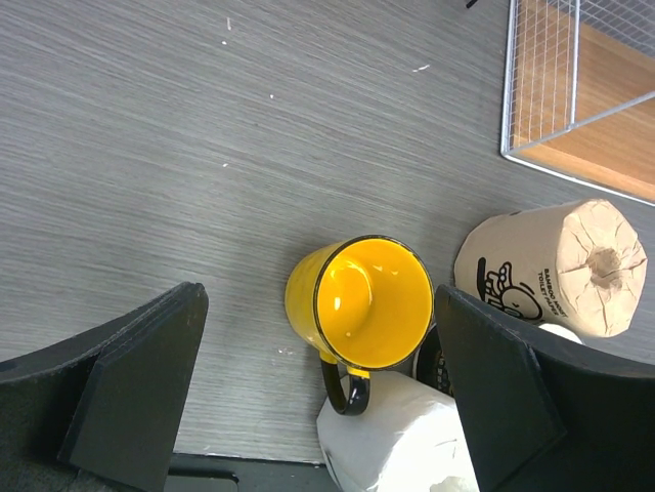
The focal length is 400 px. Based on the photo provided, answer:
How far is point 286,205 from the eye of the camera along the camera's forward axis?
0.328 meters

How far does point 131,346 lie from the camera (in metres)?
0.090

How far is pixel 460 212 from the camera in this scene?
0.393 meters

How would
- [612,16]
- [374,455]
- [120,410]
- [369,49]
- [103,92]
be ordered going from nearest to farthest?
[120,410] → [374,455] → [103,92] → [369,49] → [612,16]

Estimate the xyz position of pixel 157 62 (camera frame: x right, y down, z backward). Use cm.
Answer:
(-12.9, -14.0, -30.0)

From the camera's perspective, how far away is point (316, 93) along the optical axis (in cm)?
34.6

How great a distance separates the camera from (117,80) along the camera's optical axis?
289 millimetres

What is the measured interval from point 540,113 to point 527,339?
1.366 ft

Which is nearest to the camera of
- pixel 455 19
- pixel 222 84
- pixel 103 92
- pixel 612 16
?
pixel 103 92

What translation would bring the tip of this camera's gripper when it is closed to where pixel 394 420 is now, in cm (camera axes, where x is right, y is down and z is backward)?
(4.3, 8.6, -9.2)

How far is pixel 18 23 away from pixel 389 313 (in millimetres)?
329

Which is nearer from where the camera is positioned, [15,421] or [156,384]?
[15,421]

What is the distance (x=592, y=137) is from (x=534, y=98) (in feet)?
0.307

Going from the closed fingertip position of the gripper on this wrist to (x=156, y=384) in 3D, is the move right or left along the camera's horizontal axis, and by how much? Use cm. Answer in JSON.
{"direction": "left", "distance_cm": 4.2}

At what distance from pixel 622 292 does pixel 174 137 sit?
0.359 meters

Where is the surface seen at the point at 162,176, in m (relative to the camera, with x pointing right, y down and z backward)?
(-0.123, -0.053, -0.295)

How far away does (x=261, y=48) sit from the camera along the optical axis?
0.331m

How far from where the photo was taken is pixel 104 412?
0.079m

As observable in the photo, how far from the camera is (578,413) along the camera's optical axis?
0.229ft

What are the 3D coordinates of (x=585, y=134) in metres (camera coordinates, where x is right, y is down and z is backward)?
(0.294, -0.129, -0.453)

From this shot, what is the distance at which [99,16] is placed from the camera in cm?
28.8

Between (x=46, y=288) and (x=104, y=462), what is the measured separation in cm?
23.3

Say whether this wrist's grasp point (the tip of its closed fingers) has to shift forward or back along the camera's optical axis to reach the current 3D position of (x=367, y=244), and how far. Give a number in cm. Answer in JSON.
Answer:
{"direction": "forward", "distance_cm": 12.3}

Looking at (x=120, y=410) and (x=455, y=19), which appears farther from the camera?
(x=455, y=19)

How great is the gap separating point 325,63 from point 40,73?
0.215 m

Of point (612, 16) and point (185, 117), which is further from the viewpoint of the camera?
point (612, 16)

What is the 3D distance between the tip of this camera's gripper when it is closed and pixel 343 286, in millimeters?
185
